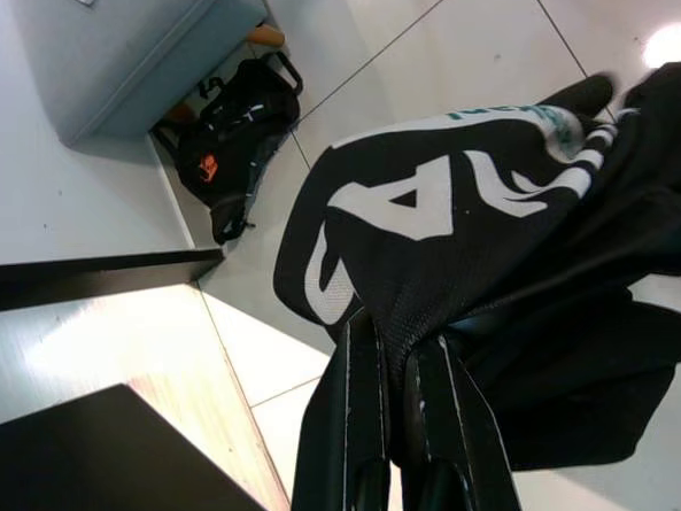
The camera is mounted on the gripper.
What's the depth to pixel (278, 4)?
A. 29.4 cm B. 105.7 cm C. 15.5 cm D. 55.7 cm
B.
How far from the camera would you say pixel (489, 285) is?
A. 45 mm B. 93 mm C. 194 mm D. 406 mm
B.
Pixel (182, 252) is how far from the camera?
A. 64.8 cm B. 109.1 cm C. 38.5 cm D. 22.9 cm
B.
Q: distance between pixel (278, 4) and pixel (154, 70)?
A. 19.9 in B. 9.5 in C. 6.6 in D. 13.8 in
D.
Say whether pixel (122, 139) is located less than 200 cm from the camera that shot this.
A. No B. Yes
B.
